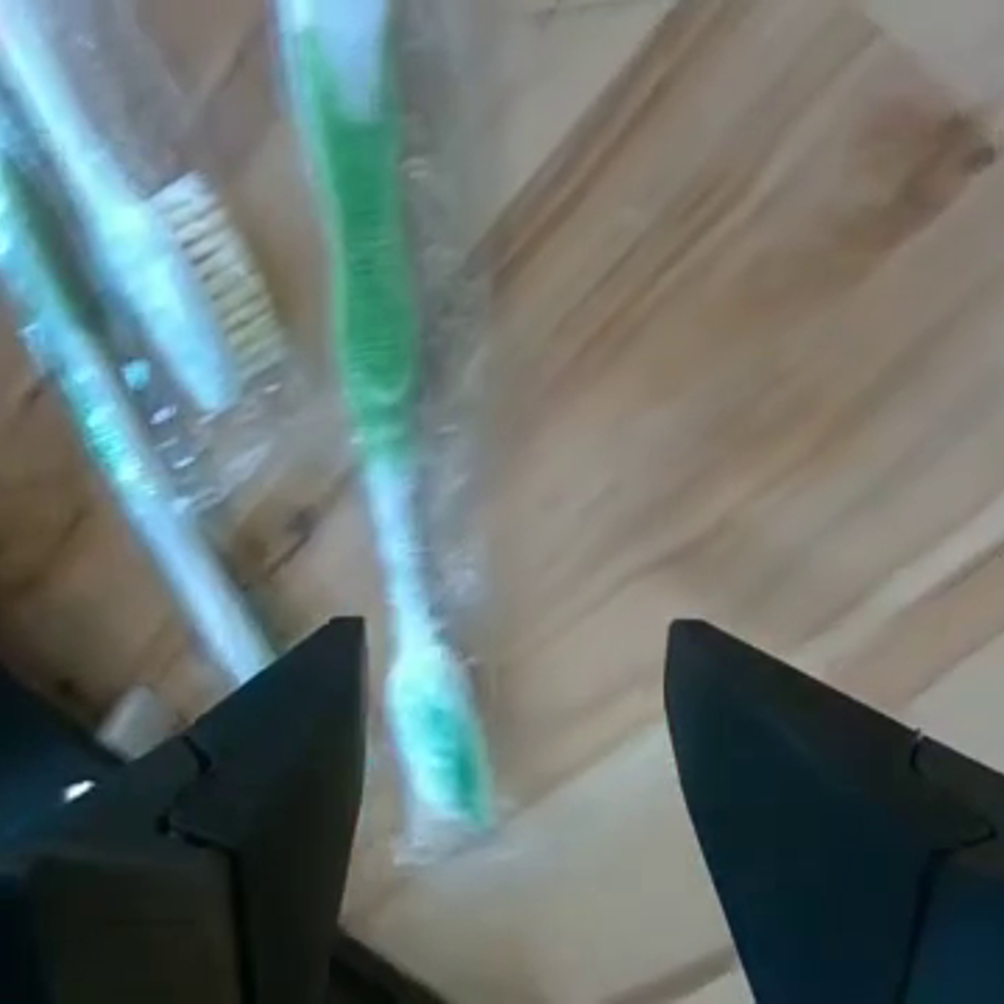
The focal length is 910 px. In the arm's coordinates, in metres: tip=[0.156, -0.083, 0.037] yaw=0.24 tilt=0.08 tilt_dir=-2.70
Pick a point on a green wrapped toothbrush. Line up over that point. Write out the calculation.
Green wrapped toothbrush: pixel (397, 531)
Spot straight below the gripper: (508, 522)
Gap right in the picture ≈ -0.019 m
Gap up in the picture ≈ -0.003 m
Picture right, in the arm's axes = (cos(yaw), sin(yaw)) = (cos(0.24), sin(0.24)) = (0.971, 0.238)
Picture up, in the arm's axes = (-sin(yaw), cos(yaw)) = (-0.238, 0.971)
Move = gap right * picture right + gap up * picture up = -0.019 * (0.971, 0.238) + (-0.003) * (-0.238, 0.971) = (-0.018, -0.007) m
Goal = tip + move = (0.156, -0.083) + (-0.018, -0.007) = (0.138, -0.090) m
Distance to move = sqrt((-0.018)^2 + (-0.007)^2) = 0.019 m
Lined up before the move (within 0.02 m)? 0.019 < 0.02, so yes
